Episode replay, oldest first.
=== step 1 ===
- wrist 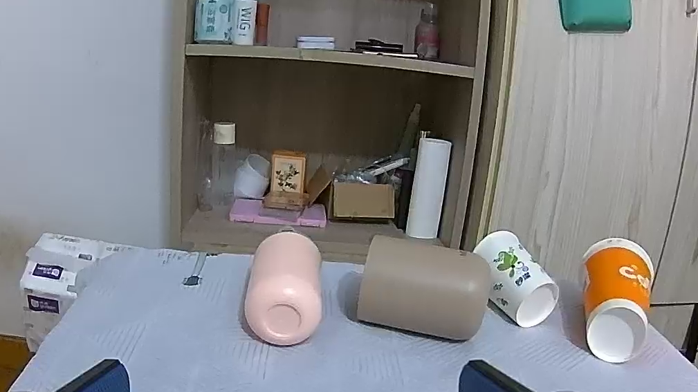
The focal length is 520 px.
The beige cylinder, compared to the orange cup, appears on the left side in the image.
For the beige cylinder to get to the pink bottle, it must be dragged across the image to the left.
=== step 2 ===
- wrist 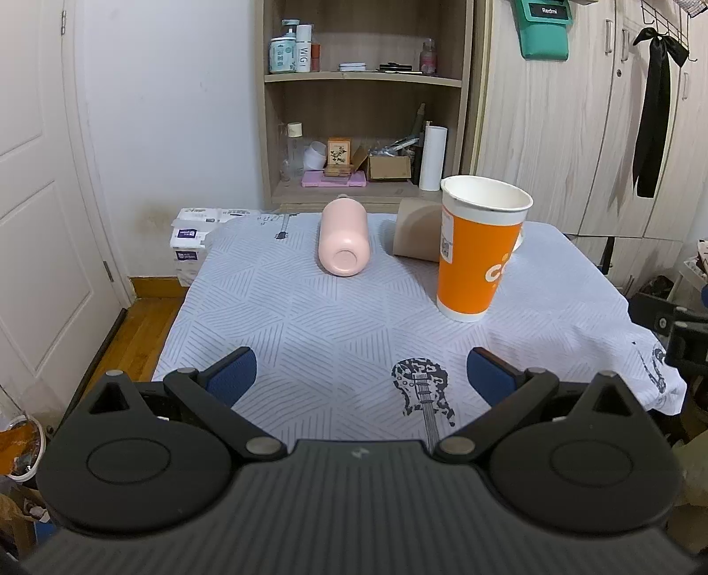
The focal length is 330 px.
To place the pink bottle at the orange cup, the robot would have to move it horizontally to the right in the image.
